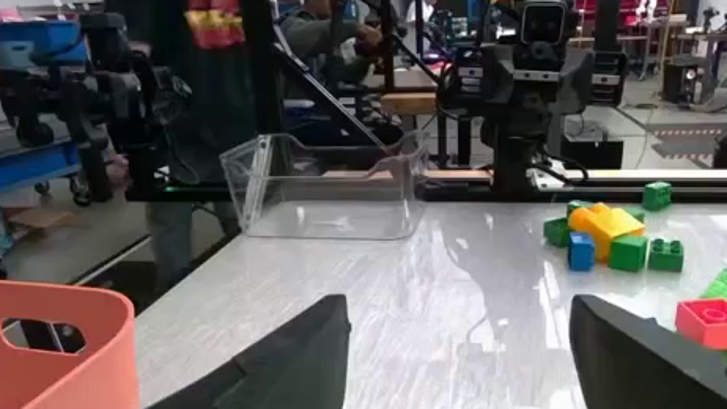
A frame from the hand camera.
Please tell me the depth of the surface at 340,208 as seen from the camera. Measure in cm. 72.1 cm
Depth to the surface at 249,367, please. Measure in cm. 7.2 cm
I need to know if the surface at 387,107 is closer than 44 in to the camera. No
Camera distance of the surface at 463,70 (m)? 0.591 m
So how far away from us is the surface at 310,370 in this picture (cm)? 7.8 cm
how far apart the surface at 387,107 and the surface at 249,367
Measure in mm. 2147 mm
